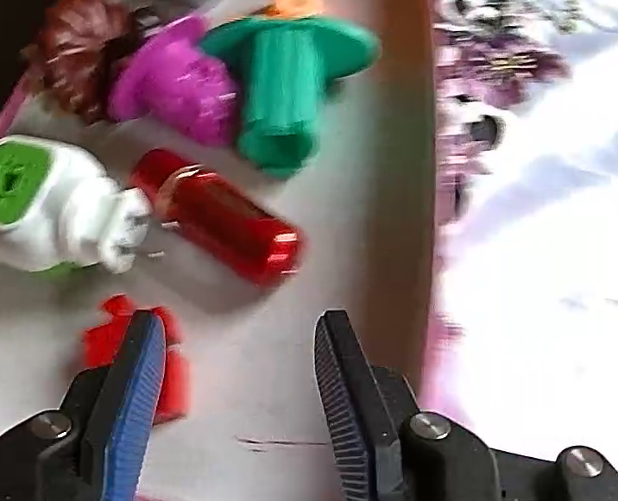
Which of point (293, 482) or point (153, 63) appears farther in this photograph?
point (153, 63)

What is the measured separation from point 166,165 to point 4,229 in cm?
6.6

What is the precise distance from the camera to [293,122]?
189mm

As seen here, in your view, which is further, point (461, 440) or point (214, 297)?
point (214, 297)

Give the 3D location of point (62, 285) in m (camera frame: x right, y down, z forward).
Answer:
(-0.100, 0.017, 0.200)

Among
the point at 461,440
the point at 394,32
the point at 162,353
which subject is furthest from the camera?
the point at 394,32

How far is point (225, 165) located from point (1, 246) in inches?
3.87

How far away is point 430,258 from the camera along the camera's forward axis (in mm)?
167

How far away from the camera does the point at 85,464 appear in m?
0.072

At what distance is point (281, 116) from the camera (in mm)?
188

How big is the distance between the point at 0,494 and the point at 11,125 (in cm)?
20.5

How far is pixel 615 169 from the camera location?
0.697 feet

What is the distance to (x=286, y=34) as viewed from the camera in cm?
20.3

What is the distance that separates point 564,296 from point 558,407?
0.142 ft

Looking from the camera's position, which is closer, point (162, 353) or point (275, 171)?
point (162, 353)

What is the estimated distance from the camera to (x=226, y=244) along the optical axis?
18.4 centimetres

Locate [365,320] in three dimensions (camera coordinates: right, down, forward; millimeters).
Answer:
(20, 25, 186)

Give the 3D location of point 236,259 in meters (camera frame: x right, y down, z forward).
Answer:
(-0.025, 0.003, 0.184)

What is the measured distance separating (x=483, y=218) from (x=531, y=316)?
1.71 inches

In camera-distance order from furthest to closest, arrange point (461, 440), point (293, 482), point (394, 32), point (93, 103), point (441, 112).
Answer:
point (394, 32)
point (93, 103)
point (441, 112)
point (293, 482)
point (461, 440)

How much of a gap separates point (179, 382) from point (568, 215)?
0.166 meters

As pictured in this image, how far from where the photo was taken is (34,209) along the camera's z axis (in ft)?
0.554

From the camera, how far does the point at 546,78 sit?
234 millimetres
